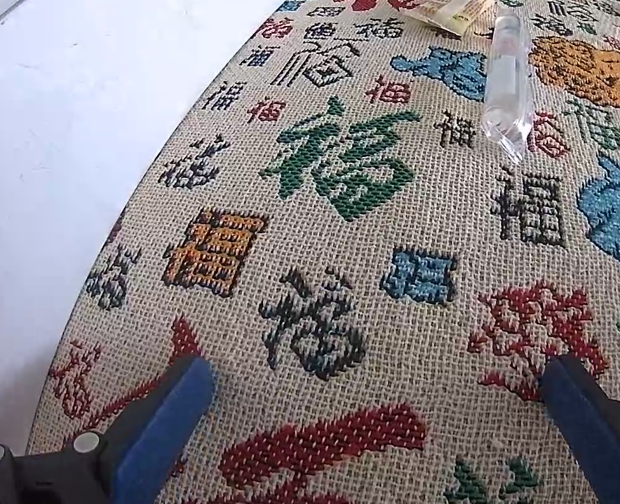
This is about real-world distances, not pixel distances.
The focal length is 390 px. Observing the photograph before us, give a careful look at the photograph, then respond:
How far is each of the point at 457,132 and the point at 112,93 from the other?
148 millimetres

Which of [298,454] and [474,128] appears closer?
[298,454]

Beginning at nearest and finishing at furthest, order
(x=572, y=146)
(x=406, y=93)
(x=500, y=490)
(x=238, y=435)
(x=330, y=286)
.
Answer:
(x=500, y=490) → (x=238, y=435) → (x=330, y=286) → (x=572, y=146) → (x=406, y=93)

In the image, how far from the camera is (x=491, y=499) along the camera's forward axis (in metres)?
0.083

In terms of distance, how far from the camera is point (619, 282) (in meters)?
0.108

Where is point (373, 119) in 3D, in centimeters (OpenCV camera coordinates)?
(2.8, -6.0, 16.9)

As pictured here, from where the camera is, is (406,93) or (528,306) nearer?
(528,306)

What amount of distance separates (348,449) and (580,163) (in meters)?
0.151

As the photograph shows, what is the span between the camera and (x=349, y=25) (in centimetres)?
22.5

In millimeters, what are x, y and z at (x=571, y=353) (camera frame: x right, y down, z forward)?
(81, 33, 100)

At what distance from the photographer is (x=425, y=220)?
0.134 metres

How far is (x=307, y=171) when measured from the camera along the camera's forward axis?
0.512ft

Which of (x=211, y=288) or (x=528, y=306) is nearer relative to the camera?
(x=528, y=306)

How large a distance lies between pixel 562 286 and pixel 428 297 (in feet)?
0.158

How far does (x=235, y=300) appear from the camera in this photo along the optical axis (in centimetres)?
12.7

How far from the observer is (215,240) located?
14.3cm

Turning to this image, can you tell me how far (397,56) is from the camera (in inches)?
7.78

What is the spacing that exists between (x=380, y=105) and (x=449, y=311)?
4.19 inches

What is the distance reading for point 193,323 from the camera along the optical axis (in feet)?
0.412

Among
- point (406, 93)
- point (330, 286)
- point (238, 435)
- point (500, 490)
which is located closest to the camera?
point (500, 490)

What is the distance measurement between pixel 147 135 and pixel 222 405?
0.397 feet

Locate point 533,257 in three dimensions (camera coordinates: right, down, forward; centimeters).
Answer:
(7.7, 0.2, 12.0)

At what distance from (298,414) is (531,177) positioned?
12.7 centimetres
